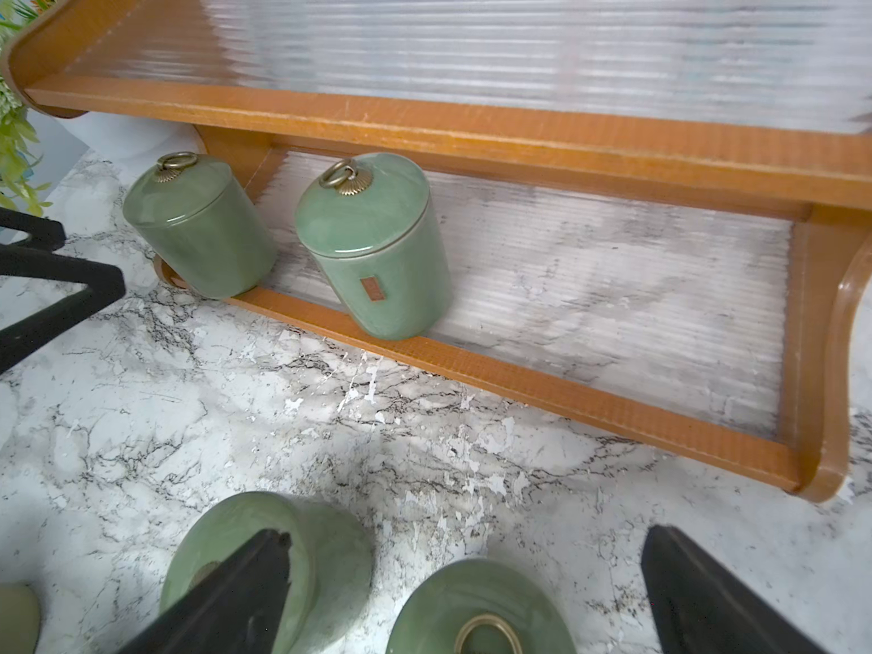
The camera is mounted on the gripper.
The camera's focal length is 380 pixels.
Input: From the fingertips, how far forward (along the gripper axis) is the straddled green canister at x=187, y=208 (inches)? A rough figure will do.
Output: Approx. 8 inches
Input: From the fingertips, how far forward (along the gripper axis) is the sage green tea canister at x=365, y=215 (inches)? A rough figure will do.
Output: Approx. 6 inches
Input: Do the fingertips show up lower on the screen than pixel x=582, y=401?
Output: Yes
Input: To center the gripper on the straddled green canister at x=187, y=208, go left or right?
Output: Left
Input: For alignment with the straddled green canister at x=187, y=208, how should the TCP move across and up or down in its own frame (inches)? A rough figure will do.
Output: Left 7 inches, up 2 inches
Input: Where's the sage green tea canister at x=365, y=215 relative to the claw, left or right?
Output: Left
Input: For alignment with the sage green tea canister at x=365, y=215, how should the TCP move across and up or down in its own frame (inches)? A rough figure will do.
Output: Left 2 inches, up 2 inches
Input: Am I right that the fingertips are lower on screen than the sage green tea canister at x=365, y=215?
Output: Yes
